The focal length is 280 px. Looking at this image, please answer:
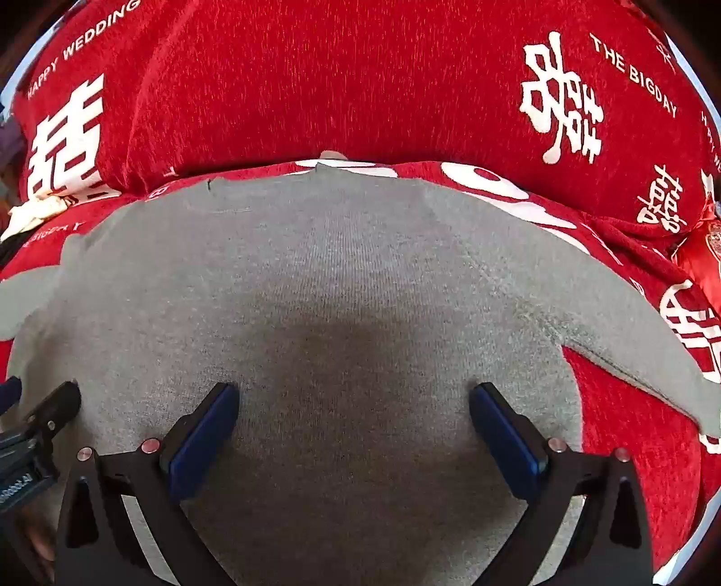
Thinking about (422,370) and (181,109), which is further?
(181,109)

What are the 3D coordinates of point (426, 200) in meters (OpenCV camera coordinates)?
(0.057, -0.084, 0.204)

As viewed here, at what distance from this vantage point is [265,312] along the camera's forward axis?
124mm

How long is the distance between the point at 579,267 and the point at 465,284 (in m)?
0.119

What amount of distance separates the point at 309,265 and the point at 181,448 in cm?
11.0

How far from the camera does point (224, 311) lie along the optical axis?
0.124 metres

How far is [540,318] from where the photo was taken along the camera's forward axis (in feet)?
0.384

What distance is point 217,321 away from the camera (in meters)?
0.120

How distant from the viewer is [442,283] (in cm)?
13.6

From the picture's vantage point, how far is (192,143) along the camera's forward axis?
27.1cm

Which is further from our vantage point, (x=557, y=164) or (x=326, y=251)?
(x=557, y=164)

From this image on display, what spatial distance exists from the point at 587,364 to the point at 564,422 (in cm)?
5.3

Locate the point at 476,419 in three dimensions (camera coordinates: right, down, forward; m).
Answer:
(0.047, 0.043, 0.092)

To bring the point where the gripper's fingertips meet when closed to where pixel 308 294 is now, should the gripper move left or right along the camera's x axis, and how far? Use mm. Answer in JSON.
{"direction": "left", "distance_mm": 23}

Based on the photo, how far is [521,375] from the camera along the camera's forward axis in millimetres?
104

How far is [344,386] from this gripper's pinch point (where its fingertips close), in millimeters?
26

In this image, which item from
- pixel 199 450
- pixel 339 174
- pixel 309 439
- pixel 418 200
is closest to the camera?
pixel 199 450

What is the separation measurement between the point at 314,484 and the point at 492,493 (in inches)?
2.63

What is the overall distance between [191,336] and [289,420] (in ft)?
0.206

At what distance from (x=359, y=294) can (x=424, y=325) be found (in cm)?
3.4

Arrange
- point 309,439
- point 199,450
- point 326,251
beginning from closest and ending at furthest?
point 199,450
point 309,439
point 326,251

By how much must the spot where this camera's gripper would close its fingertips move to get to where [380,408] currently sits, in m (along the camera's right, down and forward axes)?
(0.009, 0.002, -0.030)

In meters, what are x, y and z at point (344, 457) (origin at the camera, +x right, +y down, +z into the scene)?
(-0.003, 0.054, 0.088)

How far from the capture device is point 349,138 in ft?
0.925

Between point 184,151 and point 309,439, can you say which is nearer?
point 309,439

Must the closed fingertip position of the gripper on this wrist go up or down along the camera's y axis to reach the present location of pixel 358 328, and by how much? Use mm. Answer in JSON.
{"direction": "up", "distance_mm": 27}

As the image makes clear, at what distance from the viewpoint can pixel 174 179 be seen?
1.043 ft
